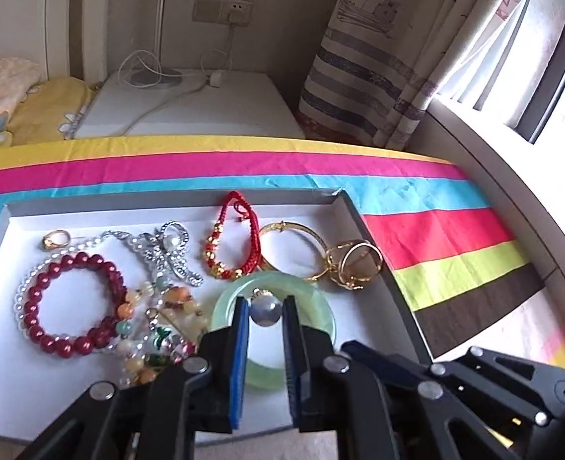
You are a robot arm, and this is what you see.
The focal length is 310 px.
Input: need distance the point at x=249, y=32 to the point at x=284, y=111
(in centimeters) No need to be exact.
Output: 33 cm
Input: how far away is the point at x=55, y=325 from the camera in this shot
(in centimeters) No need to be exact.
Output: 15 cm
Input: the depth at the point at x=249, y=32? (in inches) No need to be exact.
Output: 32 in
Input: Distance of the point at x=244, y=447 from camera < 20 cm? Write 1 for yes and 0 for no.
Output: 1
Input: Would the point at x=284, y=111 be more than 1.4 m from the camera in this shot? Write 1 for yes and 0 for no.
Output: 0
